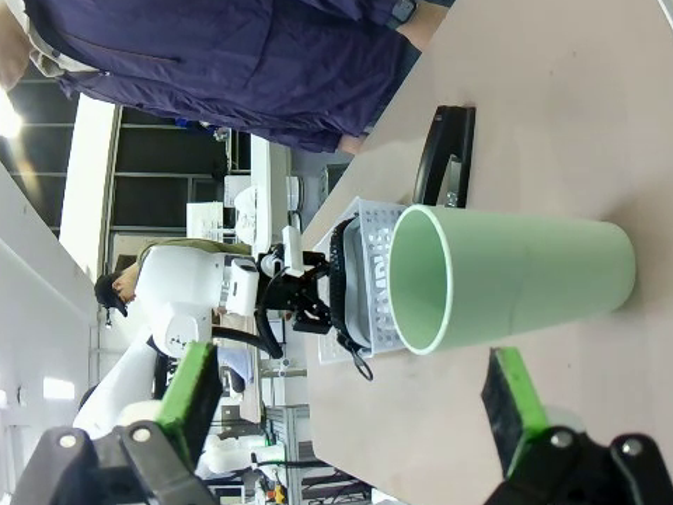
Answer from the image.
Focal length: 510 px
grip width for the black stapler - 5.3 cm
